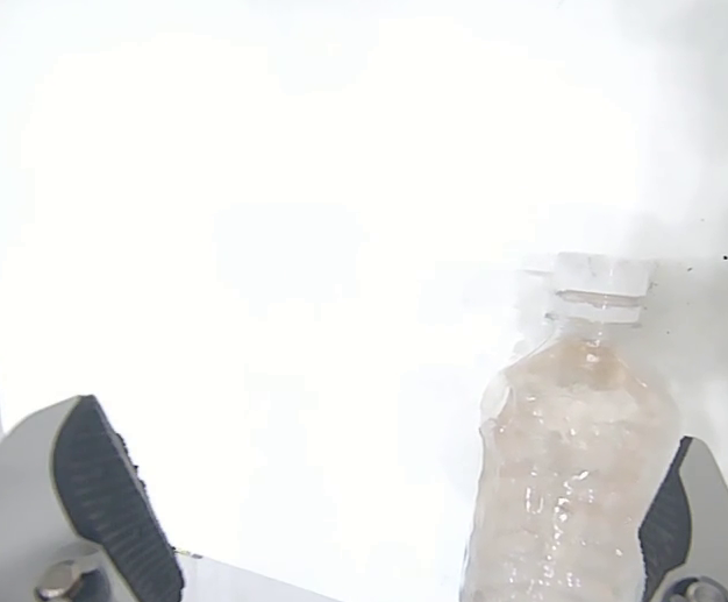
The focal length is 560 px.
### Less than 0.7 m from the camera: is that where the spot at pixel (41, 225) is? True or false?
true

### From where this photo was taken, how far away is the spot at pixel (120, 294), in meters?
0.284 m

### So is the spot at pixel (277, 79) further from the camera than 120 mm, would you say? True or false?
true

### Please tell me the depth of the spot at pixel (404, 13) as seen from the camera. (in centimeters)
22.6 cm

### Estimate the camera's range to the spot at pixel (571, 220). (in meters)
0.212 m

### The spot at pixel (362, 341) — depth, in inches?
9.6 in

